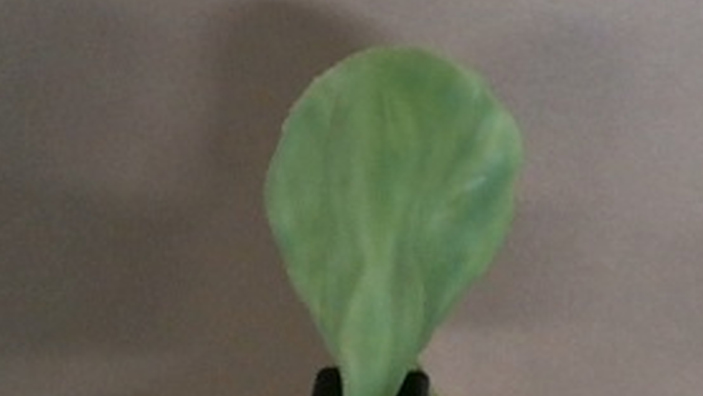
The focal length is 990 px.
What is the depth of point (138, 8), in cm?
17.9
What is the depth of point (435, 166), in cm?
15.8
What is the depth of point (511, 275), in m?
0.202
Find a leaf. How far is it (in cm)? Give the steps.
Location: (389, 199)
Edge pixels: (270, 172), (460, 294)
Span in the image = √((460 − 270)² + (294 − 172)²) = 226 px
Actual span ≈ 3.7 cm
Depth = focal length × actual span / span in the image = 990 × 3.7 / 226 = 16.2 cm
